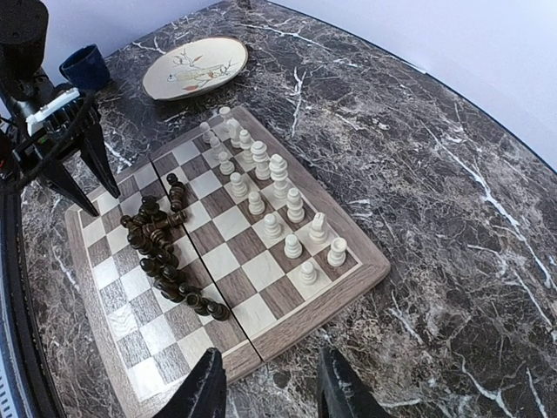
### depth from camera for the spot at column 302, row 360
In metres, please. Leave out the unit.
0.246

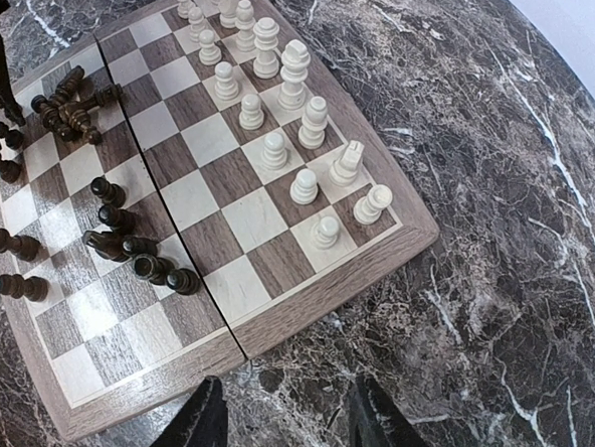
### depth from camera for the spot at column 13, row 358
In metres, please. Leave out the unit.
0.187

